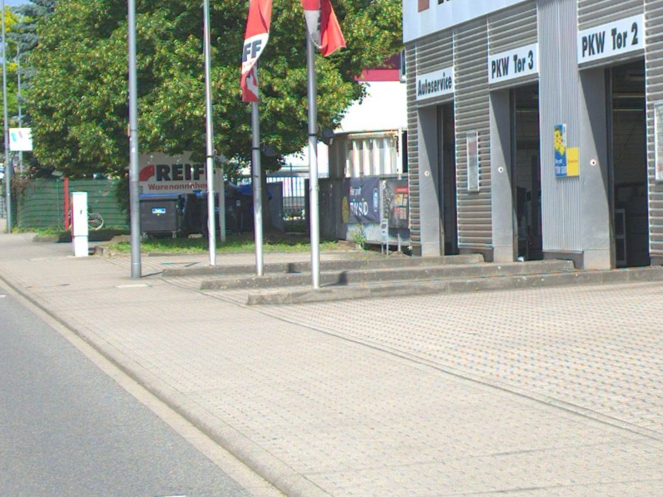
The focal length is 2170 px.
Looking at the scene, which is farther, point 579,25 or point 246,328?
point 579,25

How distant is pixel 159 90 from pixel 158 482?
38154 mm

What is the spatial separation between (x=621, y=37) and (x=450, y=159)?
11475mm

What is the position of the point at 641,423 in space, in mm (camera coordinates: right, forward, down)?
(1876, 13050, 1051)

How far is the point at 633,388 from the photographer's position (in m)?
14.9

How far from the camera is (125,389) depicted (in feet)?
56.1

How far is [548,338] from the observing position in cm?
1934

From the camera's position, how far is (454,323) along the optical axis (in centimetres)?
2208

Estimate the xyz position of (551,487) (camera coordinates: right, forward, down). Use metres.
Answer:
(1.07, 10.53, 1.16)

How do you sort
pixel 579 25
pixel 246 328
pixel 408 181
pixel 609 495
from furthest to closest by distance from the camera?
pixel 408 181, pixel 579 25, pixel 246 328, pixel 609 495

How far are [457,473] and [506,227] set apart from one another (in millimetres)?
26951

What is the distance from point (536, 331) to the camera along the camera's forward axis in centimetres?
2042

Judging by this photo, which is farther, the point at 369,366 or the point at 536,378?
the point at 369,366

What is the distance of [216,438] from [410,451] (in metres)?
1.78

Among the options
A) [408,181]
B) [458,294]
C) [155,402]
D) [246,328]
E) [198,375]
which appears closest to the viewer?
[155,402]

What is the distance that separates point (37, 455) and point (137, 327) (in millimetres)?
10346

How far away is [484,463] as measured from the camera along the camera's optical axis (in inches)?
458

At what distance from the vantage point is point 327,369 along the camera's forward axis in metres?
17.8

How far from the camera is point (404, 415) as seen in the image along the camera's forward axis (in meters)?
14.0

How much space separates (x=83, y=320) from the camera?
1021 inches

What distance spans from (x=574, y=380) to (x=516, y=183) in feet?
72.0

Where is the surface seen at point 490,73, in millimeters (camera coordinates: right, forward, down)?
(2839, 38716, -3109)
